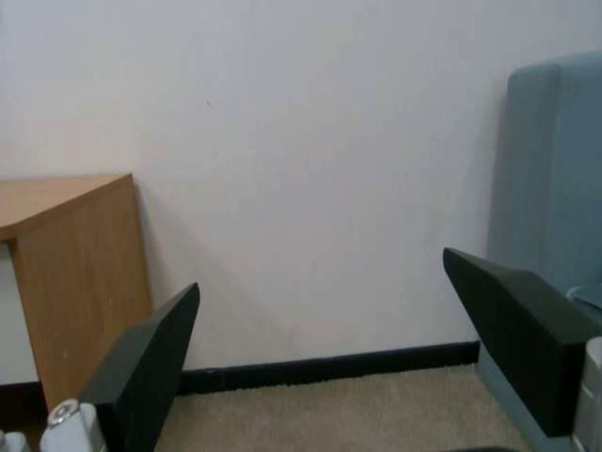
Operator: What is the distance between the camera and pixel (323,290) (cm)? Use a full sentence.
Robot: From where the picture was taken, pixel (323,290) is about 74.3 cm away.
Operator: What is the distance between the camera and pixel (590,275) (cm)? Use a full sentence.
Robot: From where the picture was taken, pixel (590,275) is about 55.5 cm away.
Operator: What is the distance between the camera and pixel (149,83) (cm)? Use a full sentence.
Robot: From where the picture was taken, pixel (149,83) is about 61.7 cm away.
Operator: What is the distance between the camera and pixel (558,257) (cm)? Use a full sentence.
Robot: From where the picture was taken, pixel (558,257) is about 55.1 cm away.
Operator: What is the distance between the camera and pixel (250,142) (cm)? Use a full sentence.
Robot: From where the picture was taken, pixel (250,142) is about 65.7 cm away.
